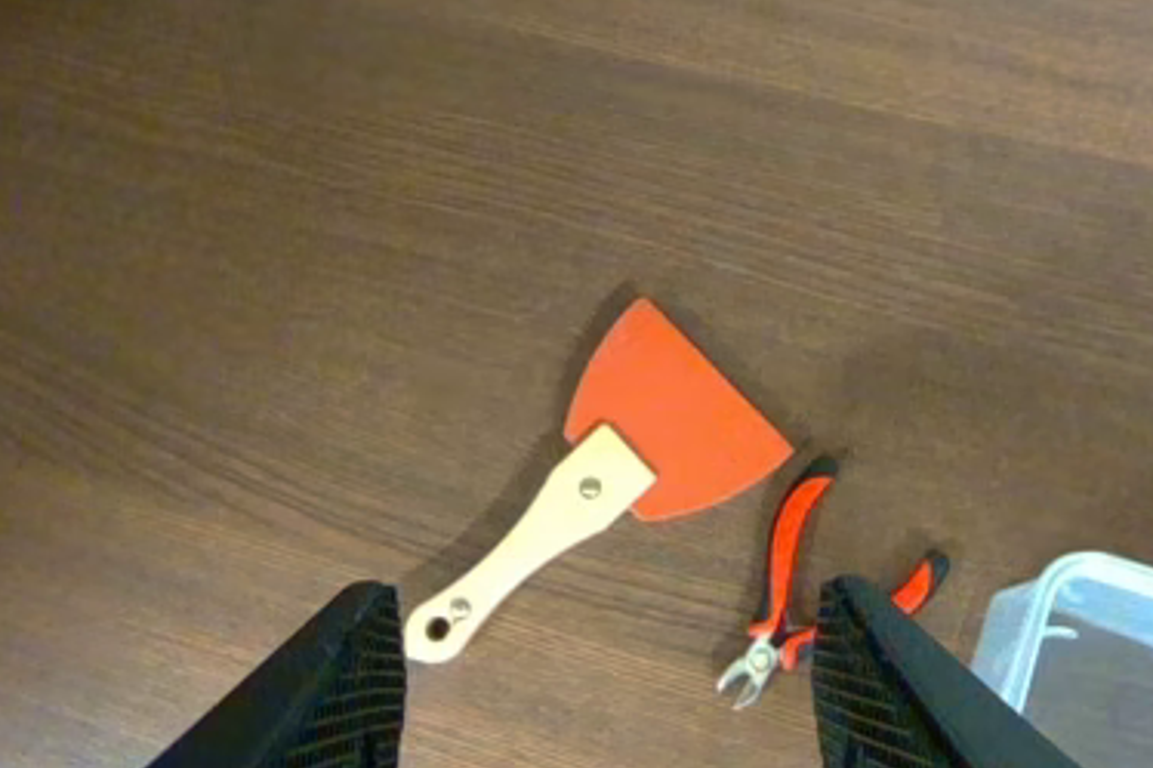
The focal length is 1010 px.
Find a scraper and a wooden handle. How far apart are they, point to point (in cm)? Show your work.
Scraper: at (670, 439), depth ≈ 45.2 cm
Wooden handle: at (596, 485), depth ≈ 44.6 cm
Difference in the image plane ≈ 3.9 cm
Depth difference = 45.2 - 44.6 = 0.6 cm
Total distance = √(difference in the image plane² + depth difference²) = √(3.9² + 0.6²) = 3.9 cm
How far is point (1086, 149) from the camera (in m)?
0.49
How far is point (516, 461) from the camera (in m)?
0.46
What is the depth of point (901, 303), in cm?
47.6
